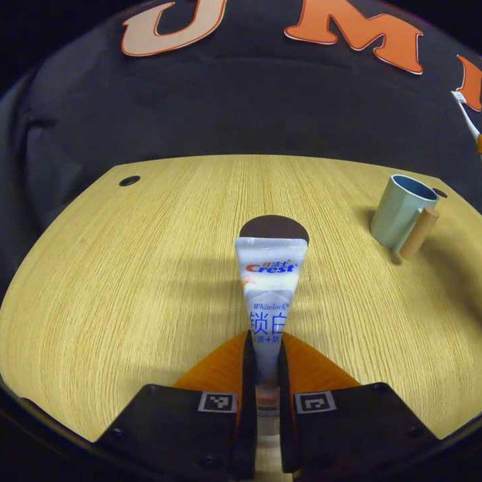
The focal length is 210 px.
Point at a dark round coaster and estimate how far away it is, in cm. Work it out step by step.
Location: (274, 226)
Edges: (243, 225), (305, 229)
Size in the image = sqrt((305 - 243)^2 + (229 - 225)^2) = 62 px
True size: about 9.2 cm
Depth = focal length * true size / size in the image = 210 * 9.2 / 62 = 31.2 cm
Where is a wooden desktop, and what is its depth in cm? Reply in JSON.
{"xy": [137, 268], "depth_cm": 24.6}
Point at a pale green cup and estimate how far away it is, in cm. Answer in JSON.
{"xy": [401, 209], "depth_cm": 25.0}
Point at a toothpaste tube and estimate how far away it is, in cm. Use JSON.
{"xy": [270, 288], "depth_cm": 13.6}
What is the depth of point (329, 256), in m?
0.278
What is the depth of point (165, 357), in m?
0.167
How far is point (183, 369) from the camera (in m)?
0.160
